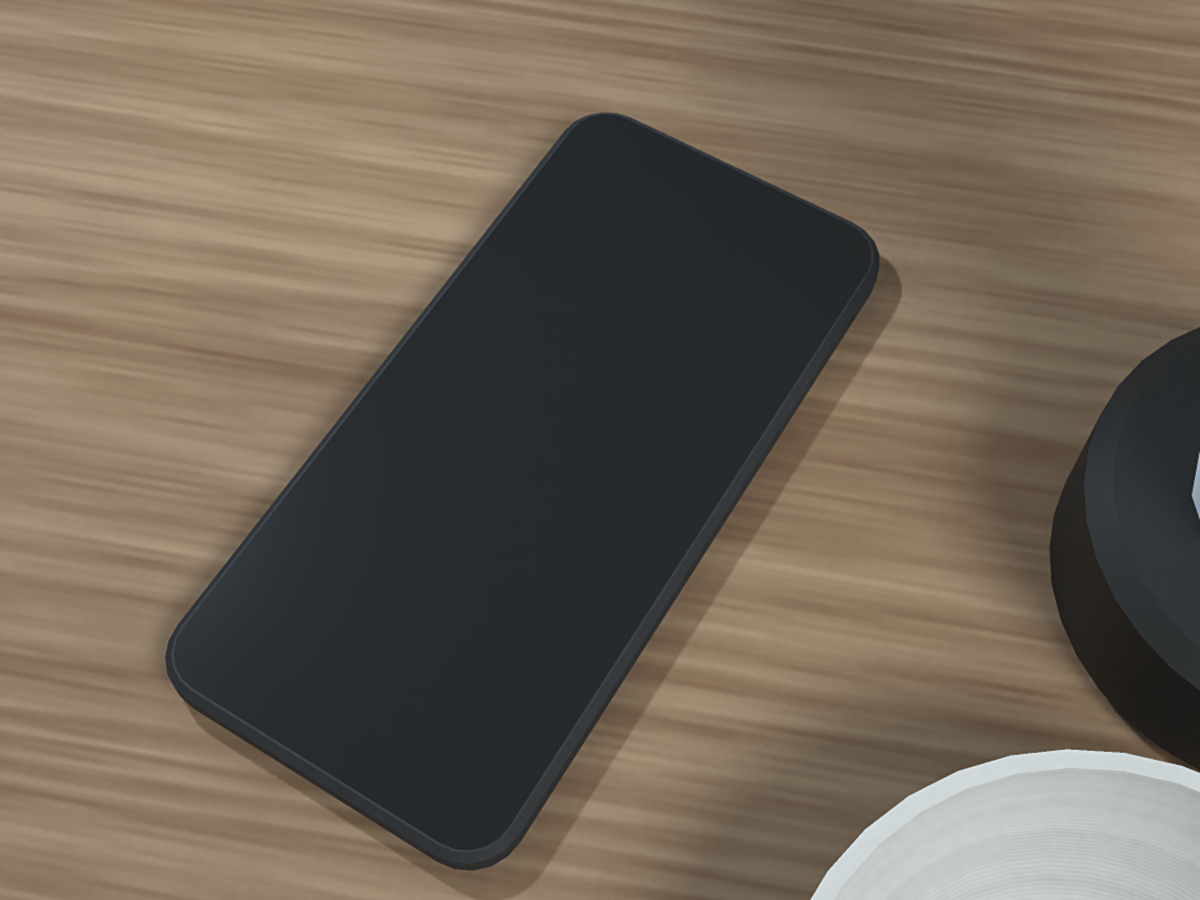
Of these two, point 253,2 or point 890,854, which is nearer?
point 890,854

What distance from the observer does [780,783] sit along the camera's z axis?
0.981 feet

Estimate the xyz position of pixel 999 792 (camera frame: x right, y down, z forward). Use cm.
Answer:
(6.5, 5.5, 26.8)

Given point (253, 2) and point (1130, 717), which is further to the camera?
point (253, 2)

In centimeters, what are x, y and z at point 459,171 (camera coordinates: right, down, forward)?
(-3.1, -6.1, 36.5)

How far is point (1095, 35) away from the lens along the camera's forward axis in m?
0.381

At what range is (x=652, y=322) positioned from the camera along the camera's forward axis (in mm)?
336

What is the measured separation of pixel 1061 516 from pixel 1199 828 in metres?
0.064

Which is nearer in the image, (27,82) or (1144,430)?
(1144,430)

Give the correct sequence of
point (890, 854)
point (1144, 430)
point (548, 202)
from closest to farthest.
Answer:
point (890, 854) → point (1144, 430) → point (548, 202)

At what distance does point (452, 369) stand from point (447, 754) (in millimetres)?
79

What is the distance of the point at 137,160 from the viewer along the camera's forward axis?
367 millimetres

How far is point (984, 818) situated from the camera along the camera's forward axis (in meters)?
0.272

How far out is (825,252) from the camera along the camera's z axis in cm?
34.3

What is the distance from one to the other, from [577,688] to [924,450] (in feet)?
0.285

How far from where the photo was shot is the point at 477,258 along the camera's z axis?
1.128ft

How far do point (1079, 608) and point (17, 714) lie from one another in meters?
0.195

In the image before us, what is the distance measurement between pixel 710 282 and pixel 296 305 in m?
0.087

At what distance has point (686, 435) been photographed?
1.062 feet

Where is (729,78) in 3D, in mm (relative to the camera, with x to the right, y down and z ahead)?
(29, -84, 376)

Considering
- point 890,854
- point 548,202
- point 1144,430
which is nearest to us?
point 890,854

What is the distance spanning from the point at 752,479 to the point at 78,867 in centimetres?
14.4

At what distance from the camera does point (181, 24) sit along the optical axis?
386mm
